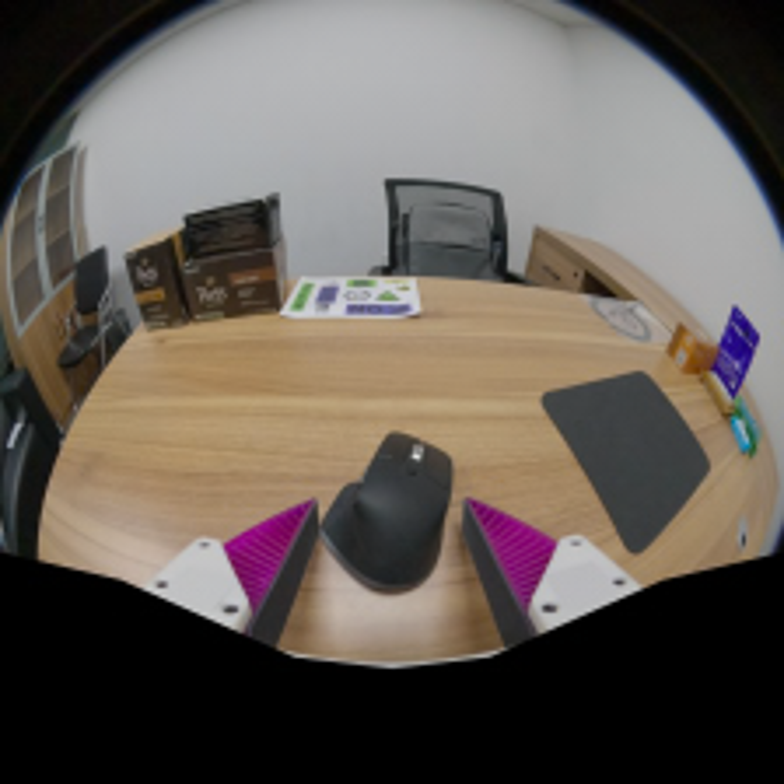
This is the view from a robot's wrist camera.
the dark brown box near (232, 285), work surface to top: 9.2 cm
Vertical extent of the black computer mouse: 4.5 cm
